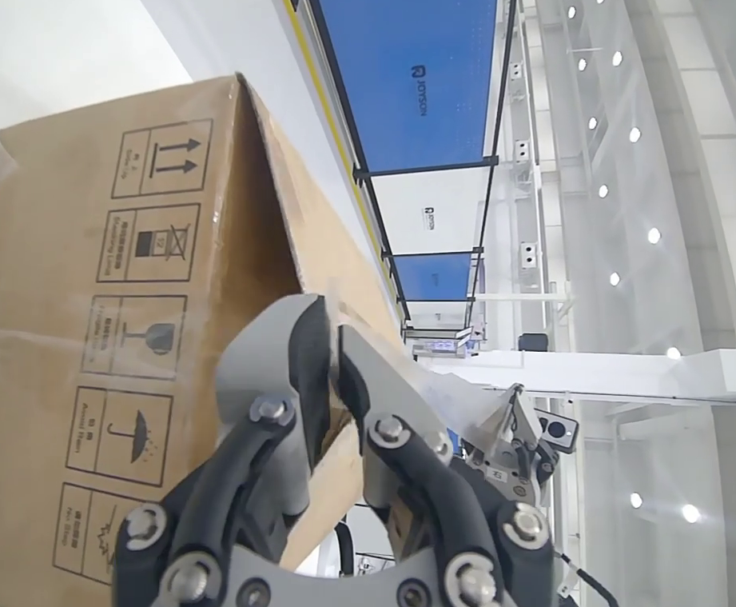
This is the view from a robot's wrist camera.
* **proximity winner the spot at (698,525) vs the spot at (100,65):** The spot at (100,65).
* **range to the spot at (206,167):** 15.5 cm.
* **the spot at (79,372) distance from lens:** 14.5 cm.
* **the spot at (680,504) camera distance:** 452.2 cm.
